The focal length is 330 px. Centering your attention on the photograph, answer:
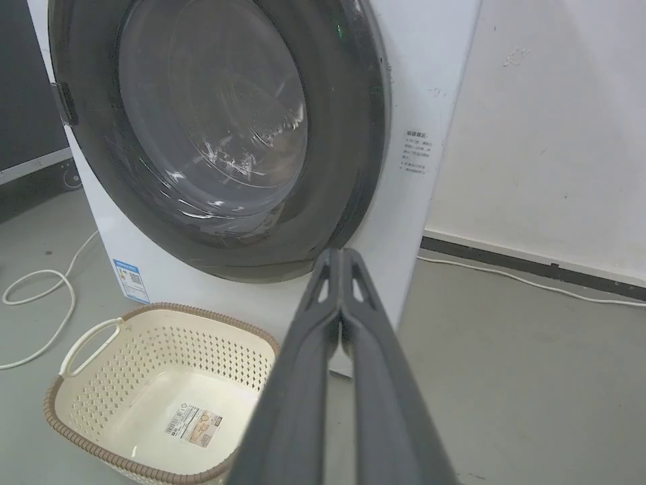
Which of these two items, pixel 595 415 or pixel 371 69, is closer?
pixel 371 69

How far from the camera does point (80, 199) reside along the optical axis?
1214 mm

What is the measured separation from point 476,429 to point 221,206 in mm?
596

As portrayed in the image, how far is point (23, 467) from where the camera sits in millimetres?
498

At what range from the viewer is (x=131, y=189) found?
525 millimetres

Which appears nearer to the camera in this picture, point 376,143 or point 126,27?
point 376,143

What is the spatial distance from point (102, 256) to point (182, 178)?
0.571 meters

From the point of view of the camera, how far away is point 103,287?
2.742 feet

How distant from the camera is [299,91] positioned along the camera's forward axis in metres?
0.404

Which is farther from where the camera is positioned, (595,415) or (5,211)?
(5,211)

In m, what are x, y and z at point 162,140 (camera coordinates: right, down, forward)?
(-0.256, -0.163, 0.528)

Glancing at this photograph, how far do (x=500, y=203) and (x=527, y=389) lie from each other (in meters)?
0.468

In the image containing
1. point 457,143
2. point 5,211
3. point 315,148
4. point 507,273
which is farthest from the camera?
point 5,211

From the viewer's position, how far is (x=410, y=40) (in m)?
0.315

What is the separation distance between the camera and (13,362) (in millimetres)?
647

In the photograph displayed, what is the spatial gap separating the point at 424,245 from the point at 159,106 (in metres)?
0.791

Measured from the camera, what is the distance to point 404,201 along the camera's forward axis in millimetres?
399

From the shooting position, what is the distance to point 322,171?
1.237ft

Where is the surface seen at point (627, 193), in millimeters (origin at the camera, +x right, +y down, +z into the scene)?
(744, -119, 758)

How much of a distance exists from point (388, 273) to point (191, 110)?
37.8 cm

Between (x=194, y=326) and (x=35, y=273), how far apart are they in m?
0.566

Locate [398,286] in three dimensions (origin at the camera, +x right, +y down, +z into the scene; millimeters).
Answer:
(108, 63, 470)

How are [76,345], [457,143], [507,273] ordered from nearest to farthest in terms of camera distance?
[76,345], [457,143], [507,273]
